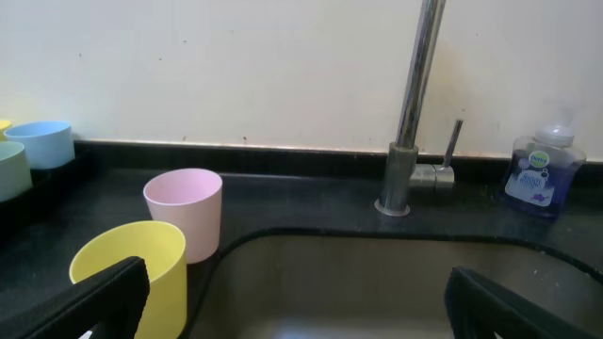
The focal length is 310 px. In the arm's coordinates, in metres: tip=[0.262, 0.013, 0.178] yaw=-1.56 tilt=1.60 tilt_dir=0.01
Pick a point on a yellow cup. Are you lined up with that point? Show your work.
Yellow cup: at (168, 294)
Where the gripper would land if lowered vertically: below the picture
Error right in the picture ≈ -0.094 m
Error up in the picture ≈ 0.078 m
Picture right, in the arm's axes = (cos(yaw), sin(yaw)) = (cos(-1.56), sin(-1.56)) = (0.011, -1.000)
Picture up, in the arm's axes = (-sin(yaw), cos(yaw)) = (1.000, 0.011)
Move = error right × picture right + error up × picture up = -0.094 × (0.011, -1.000) + 0.078 × (1.000, 0.011) = (0.077, 0.095) m
Target = tip + move = (0.262, 0.013) + (0.077, 0.095) = (0.339, 0.108) m
Distance to move = √(0.077² + 0.095²) = 0.122 m
Lined up (within 0.02 m)? 0.122 ≥ 0.02, so no
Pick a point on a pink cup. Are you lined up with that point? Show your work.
Pink cup: at (185, 211)
Where the gripper would land if lowered vertically: below the picture
Error right in the picture ≈ -0.109 m
Error up in the picture ≈ 0.164 m
Picture right, in the arm's axes = (cos(yaw), sin(yaw)) = (cos(-1.56), sin(-1.56)) = (0.011, -1.000)
Picture up, in the arm's axes = (-sin(yaw), cos(yaw)) = (1.000, 0.011)
Move = error right × picture right + error up × picture up = -0.109 × (0.011, -1.000) + 0.164 × (1.000, 0.011) = (0.163, 0.111) m
Target = tip + move = (0.262, 0.013) + (0.163, 0.111) = (0.425, 0.124) m
Distance to move = √(0.163² + 0.111²) = 0.197 m
Lined up (within 0.02 m)? 0.197 ≥ 0.02, so no
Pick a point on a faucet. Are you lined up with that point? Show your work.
Faucet: at (414, 112)
Where the gripper would land if lowered vertically: below the picture
Error right in the picture ≈ 0.131 m
Error up in the picture ≈ 0.288 m
Picture right, in the arm's axes = (cos(yaw), sin(yaw)) = (cos(-1.56), sin(-1.56)) = (0.011, -1.000)
Picture up, in the arm's axes = (-sin(yaw), cos(yaw)) = (1.000, 0.011)
Move = error right × picture right + error up × picture up = 0.131 × (0.011, -1.000) + 0.288 × (1.000, 0.011) = (0.289, -0.128) m
Target = tip + move = (0.262, 0.013) + (0.289, -0.128) = (0.551, -0.115) m
Distance to move = √(0.289² + (-0.128)²) = 0.316 m
Lined up (within 0.02 m)? 0.316 ≥ 0.02, so no
